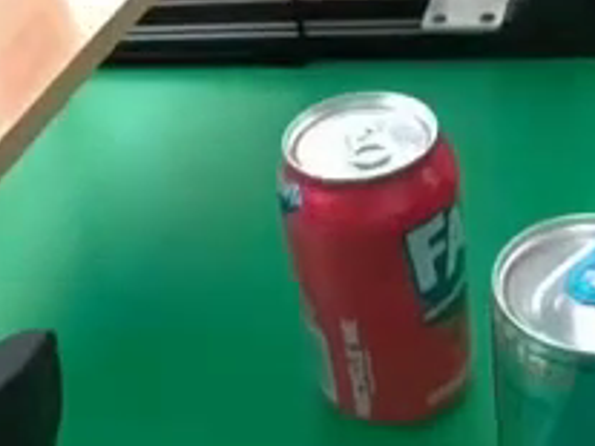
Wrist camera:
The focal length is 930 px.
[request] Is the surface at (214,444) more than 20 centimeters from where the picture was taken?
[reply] Yes
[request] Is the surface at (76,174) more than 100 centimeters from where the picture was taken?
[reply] No
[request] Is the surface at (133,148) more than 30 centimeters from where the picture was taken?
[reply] Yes
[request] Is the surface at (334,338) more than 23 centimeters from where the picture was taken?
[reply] Yes
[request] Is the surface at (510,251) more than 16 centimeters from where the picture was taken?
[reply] Yes
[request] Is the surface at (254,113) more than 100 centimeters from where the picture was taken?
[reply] No
